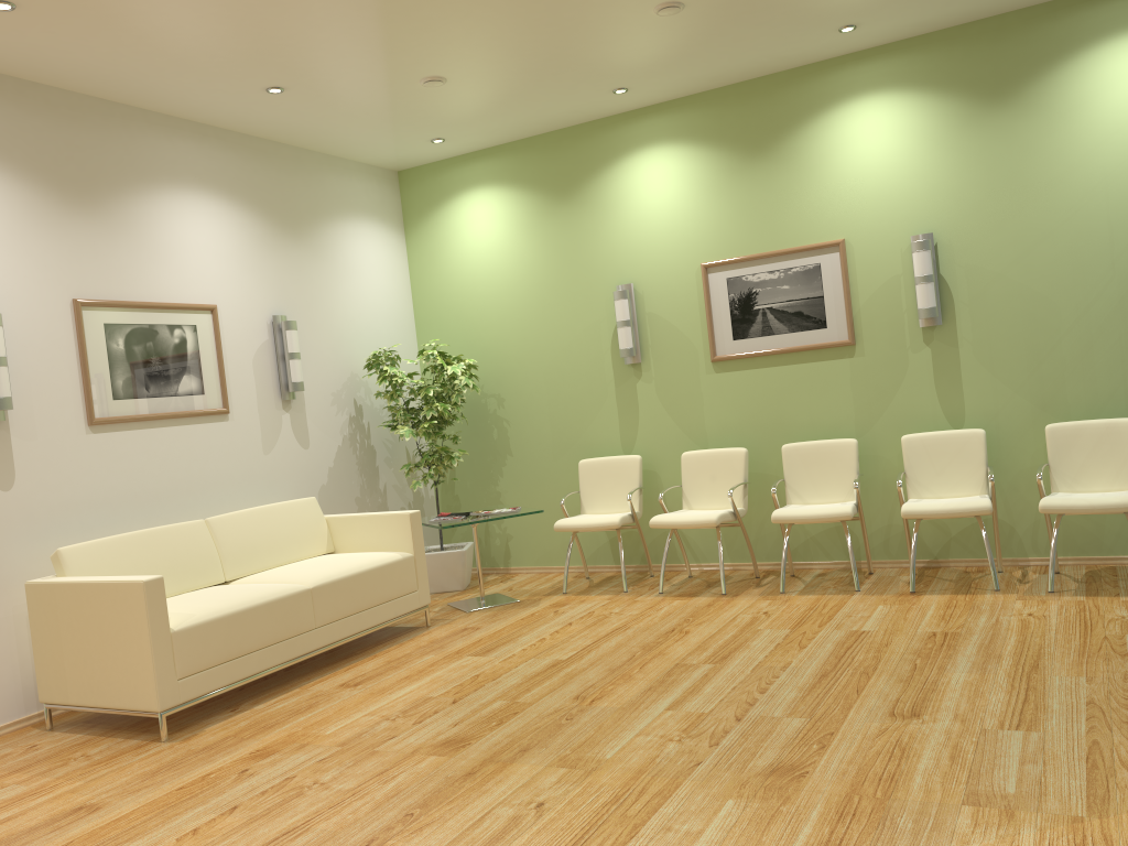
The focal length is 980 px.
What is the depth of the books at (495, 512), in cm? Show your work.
Endpoints: (470, 515), (520, 509)
True size ≈ 34.3 cm
Size in pixels = sqrt((520 - 470)^2 + (515 - 509)^2) = 50 px
Depth = focal length * true size / size in pixels = 980 * 34.3 / 50 = 672.3 cm
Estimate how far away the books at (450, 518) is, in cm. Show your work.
Endpoints: (424, 523), (469, 520)
True size ≈ 30.5 cm
Size in pixels = sqrt((469 - 424)^2 + (523 - 520)^2) = 45 px
Depth = focal length * true size / size in pixels = 980 * 30.5 / 45 = 664.2 cm
